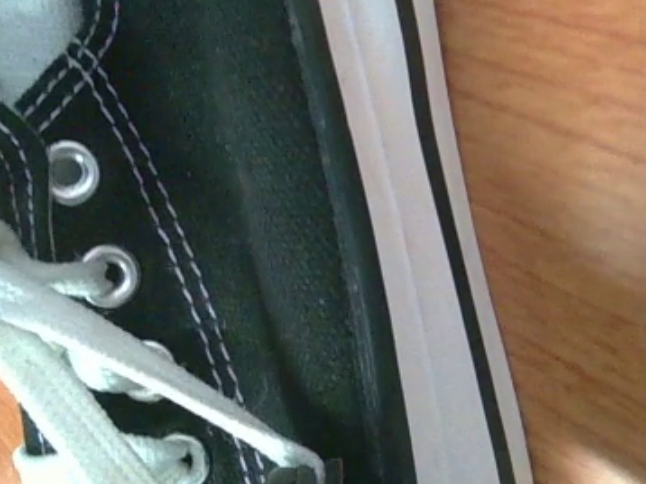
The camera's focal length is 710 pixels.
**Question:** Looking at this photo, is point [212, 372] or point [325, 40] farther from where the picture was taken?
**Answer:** Point [212, 372].

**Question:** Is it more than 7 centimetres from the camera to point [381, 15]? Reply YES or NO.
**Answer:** YES.

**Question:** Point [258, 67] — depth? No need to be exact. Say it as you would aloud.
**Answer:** Ten centimetres.

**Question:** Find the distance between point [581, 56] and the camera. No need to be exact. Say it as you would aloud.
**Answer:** Nine centimetres.

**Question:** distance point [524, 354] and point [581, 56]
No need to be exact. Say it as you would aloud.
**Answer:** Four centimetres.

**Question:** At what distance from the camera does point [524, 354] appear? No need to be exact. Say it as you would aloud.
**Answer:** Ten centimetres.

